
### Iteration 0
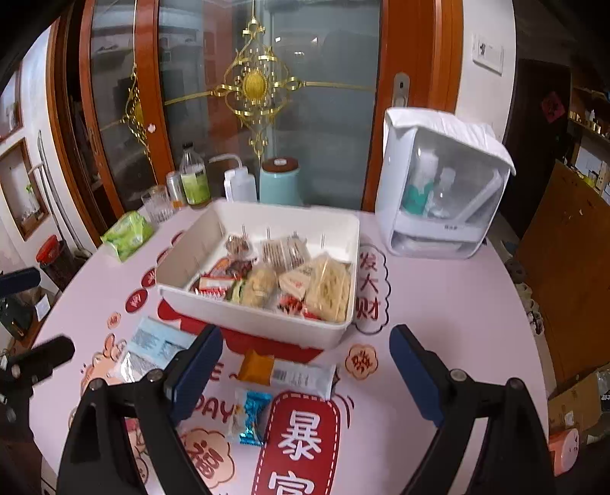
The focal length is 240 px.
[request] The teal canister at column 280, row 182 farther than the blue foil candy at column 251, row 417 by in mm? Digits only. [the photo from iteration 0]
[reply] 265

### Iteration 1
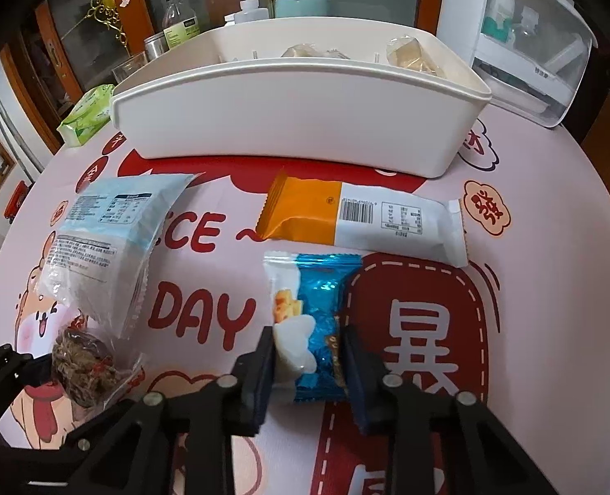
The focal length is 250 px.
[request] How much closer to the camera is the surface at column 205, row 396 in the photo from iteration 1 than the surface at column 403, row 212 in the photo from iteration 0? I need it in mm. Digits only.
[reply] 329
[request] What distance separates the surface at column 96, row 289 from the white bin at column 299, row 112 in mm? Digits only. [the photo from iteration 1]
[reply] 174

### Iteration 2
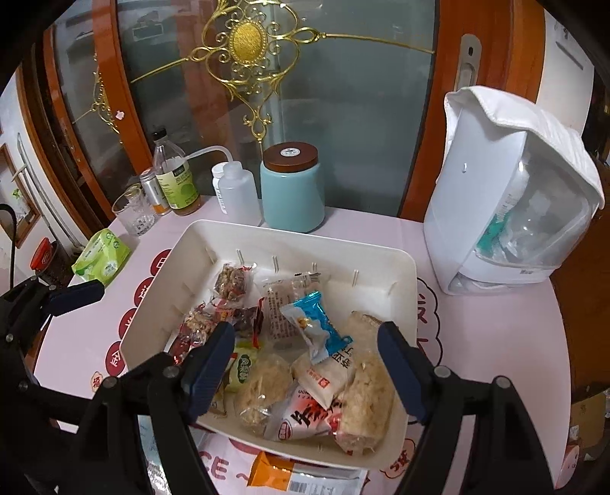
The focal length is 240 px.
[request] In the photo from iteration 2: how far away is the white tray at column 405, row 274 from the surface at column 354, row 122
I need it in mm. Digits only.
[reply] 269
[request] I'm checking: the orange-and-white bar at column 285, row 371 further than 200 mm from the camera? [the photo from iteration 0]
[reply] Yes.

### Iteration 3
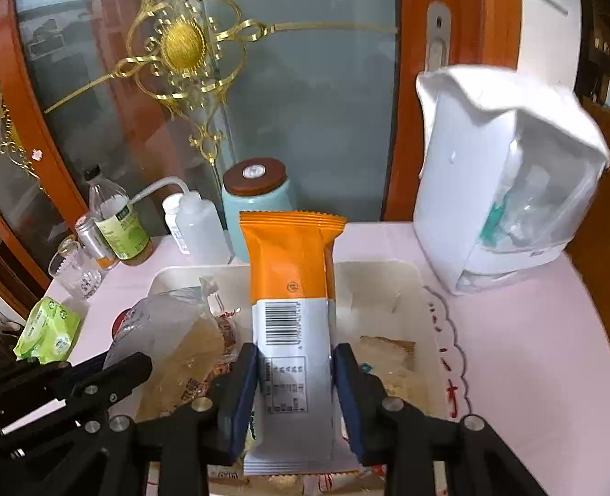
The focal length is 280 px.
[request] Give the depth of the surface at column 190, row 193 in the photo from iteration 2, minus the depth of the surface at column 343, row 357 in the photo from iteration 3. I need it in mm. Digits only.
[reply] 327
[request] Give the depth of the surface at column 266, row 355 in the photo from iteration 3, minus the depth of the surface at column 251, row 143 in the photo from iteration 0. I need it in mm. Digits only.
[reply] -452
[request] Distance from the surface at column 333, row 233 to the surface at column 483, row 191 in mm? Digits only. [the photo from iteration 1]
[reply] 146
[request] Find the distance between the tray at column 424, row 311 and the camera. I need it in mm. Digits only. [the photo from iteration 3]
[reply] 261
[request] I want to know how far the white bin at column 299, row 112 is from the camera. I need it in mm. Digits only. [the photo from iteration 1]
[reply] 148
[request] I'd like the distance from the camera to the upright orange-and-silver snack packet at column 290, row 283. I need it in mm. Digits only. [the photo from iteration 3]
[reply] 117
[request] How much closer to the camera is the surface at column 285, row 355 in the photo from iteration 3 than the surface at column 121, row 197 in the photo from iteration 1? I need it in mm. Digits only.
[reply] 51
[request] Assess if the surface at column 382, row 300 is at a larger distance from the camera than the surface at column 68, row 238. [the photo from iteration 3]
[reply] No.
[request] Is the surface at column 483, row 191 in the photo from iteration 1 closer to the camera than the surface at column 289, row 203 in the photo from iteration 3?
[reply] Yes.
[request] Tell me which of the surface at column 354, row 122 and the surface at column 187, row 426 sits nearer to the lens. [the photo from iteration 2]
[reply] surface at column 187, row 426
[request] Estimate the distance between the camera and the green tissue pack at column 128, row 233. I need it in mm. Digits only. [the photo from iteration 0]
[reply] 474
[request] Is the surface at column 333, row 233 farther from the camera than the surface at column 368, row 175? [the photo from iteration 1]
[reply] No.
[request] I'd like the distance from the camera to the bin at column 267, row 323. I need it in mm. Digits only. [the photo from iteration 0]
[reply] 296
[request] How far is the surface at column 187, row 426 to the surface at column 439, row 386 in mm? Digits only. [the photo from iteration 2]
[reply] 85
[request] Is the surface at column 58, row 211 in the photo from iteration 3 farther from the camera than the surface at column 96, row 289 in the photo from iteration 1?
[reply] Yes.
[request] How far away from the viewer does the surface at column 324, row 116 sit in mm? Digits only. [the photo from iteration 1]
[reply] 146
